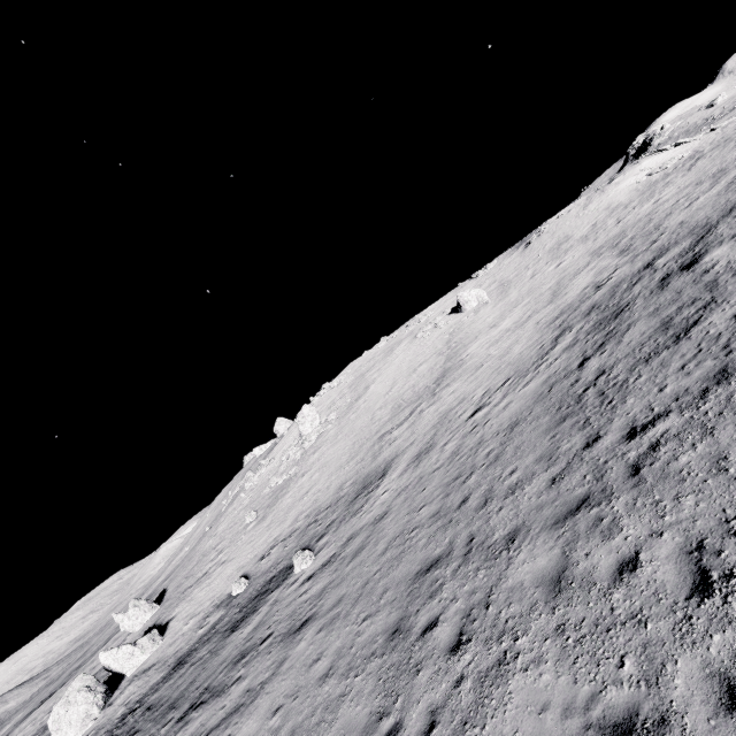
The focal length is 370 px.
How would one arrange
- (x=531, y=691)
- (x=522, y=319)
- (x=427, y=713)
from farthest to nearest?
(x=522, y=319), (x=427, y=713), (x=531, y=691)

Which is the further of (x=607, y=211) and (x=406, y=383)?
(x=607, y=211)

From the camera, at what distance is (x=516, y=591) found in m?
6.86

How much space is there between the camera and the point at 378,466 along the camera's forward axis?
22500 millimetres

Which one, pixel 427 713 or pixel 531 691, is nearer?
pixel 531 691

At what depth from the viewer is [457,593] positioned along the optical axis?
8.01m

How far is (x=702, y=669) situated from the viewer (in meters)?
4.05

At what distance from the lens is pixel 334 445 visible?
3462cm

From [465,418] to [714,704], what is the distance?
14820mm

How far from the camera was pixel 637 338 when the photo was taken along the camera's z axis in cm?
1221

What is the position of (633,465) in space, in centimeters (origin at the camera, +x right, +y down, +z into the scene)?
(538, 197, 747)

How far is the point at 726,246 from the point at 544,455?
11.1 m

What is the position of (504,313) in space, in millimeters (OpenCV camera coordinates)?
(11989, -4806, 32375)

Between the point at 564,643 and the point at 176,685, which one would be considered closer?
the point at 564,643

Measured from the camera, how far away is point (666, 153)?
132 feet

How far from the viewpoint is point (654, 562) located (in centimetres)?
544

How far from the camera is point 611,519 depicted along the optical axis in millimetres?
6707

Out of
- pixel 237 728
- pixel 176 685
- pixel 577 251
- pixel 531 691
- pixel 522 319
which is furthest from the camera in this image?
pixel 577 251

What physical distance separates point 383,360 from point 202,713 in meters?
38.3

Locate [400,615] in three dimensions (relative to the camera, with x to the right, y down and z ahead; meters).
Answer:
(0.78, 5.92, 8.80)

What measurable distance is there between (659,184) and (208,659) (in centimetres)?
4709

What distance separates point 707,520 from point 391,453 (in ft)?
59.2

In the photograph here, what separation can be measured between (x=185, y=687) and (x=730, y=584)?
18.9 m
